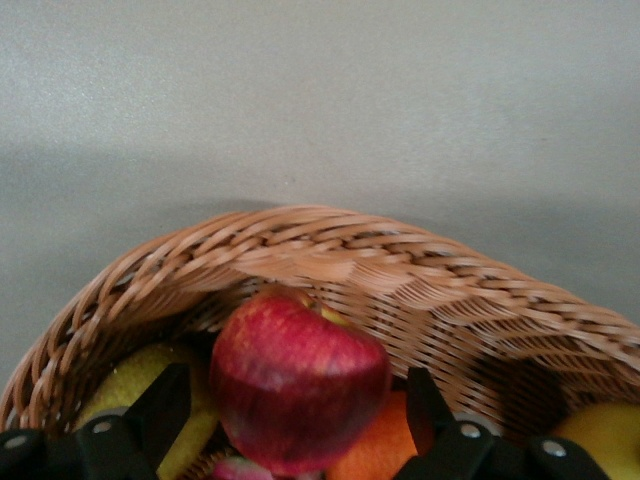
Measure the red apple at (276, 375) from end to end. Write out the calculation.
True size ≈ 6.6 cm
Opposite edges: (217, 338), (363, 431)
Size in pixels = sqrt((363 - 217)^2 + (431 - 338)^2) = 173 px
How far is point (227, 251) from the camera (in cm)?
13.8
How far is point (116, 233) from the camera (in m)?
0.20
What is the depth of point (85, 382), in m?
0.15
